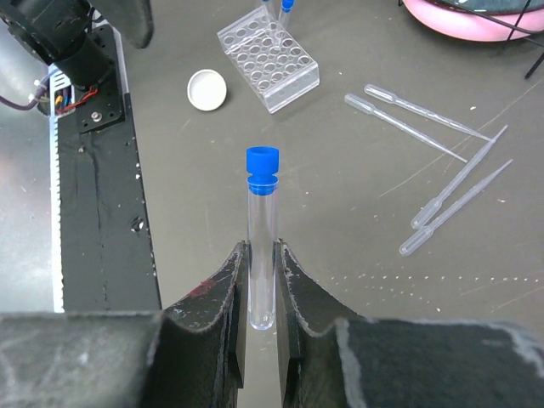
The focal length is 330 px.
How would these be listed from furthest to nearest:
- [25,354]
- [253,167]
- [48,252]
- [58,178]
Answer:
[58,178]
[48,252]
[253,167]
[25,354]

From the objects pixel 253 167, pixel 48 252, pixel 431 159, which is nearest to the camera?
pixel 253 167

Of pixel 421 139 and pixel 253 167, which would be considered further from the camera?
pixel 421 139

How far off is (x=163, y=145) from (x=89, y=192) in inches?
4.44

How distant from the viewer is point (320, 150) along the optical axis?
393 mm

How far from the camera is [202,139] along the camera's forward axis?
431 millimetres

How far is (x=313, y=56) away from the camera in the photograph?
442 millimetres

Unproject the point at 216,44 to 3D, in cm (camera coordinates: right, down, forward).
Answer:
(-8.1, -23.7, 48.4)

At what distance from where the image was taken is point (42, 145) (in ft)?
1.55

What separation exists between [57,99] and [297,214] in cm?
41.8

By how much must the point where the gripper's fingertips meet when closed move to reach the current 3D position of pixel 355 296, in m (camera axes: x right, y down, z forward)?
(0.087, 0.068, 0.181)

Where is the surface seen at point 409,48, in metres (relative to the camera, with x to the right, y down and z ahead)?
(0.174, -0.200, 0.417)

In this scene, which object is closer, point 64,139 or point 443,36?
point 443,36

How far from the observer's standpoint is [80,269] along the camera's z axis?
39.3 cm

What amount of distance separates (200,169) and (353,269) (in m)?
0.22

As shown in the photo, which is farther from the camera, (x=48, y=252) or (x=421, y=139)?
(x=48, y=252)

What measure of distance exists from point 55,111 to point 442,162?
535 mm

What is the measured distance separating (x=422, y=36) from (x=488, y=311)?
1.100ft

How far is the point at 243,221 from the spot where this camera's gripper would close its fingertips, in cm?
23.3

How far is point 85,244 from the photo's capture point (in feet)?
1.32

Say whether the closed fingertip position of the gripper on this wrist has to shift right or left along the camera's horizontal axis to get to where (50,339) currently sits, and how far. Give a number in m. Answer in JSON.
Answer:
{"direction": "left", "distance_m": 0.018}

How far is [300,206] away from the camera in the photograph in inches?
14.71

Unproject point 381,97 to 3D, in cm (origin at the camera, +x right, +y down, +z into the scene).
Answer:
(13.2, -13.2, 40.0)

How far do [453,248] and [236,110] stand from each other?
0.30 m

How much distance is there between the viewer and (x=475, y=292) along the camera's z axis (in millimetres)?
310

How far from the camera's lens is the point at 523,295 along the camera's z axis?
302 mm

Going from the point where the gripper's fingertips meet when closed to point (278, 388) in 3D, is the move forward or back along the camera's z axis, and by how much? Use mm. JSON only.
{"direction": "forward", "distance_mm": 165}
